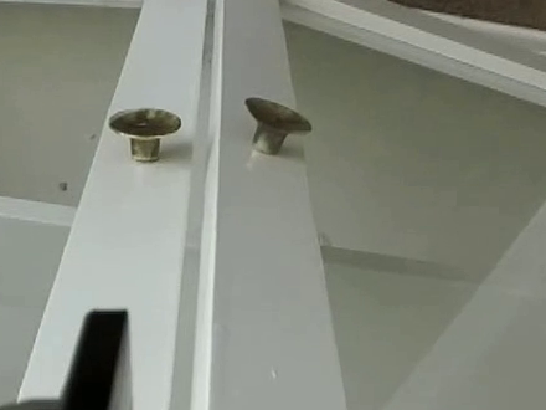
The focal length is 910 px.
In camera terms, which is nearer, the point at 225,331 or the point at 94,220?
the point at 225,331

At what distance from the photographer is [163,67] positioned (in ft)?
2.000

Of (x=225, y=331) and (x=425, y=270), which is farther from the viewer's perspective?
(x=425, y=270)

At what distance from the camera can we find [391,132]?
1.026 meters

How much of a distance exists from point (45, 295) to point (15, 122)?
1.474 feet

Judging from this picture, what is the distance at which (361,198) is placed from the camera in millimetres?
1061

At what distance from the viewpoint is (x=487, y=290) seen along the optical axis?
0.688m

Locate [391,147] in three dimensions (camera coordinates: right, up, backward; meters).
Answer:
(0.131, 0.064, -1.034)

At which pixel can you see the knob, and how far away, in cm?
(276, 123), 48.0 cm

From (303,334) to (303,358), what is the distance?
1.5 cm

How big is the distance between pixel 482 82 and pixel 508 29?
7.04 inches

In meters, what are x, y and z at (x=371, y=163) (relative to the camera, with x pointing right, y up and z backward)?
(0.110, 0.047, -1.042)

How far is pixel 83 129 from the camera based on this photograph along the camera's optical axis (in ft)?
3.352

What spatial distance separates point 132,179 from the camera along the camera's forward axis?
0.458 m

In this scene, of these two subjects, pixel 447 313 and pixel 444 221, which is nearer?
pixel 447 313

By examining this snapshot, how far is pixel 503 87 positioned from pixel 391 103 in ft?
0.443

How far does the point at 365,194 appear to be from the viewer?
3.476ft

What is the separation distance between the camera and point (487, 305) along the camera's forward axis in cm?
67.9

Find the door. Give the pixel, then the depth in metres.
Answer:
(276, 329), 0.356 metres
